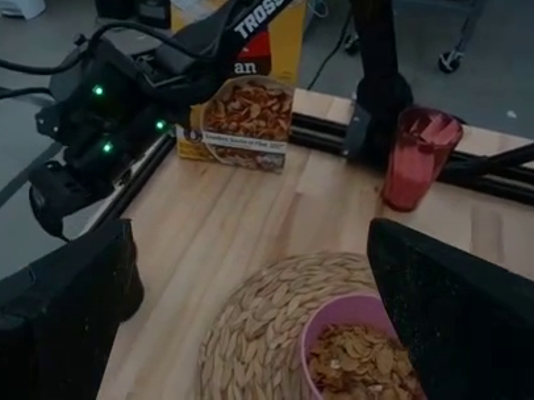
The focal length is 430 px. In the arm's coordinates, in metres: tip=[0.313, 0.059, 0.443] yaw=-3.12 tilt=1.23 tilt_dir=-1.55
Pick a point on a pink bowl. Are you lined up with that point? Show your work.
Pink bowl: at (357, 308)
Where the gripper would land if lowered vertically: below the picture
Offset right in the picture ≈ 0.154 m
Offset up in the picture ≈ 0.211 m
Picture right, in the arm's axes = (cos(yaw), sin(yaw)) = (cos(-3.12), sin(-3.12)) = (-1.000, -0.022)
Picture up, in the arm's axes = (-sin(yaw), cos(yaw)) = (0.022, -1.000)
Move = offset right * picture right + offset up * picture up = 0.154 * (-1.000, -0.022) + 0.211 * (0.022, -1.000) = (-0.149, -0.214) m
New position = tip + move = (0.313, 0.059) + (-0.149, -0.214) = (0.164, -0.155) m
Length of the move = sqrt((-0.149)^2 + (-0.214)^2) = 0.261 m
Lined up (within 0.02 m)? 0.261 >= 0.02, so no
